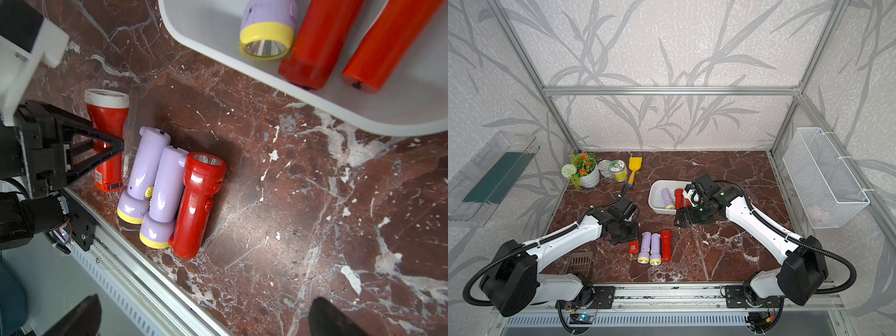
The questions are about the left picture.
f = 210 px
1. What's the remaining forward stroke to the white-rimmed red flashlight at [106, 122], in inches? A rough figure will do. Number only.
7
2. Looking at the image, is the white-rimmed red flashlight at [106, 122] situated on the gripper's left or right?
left
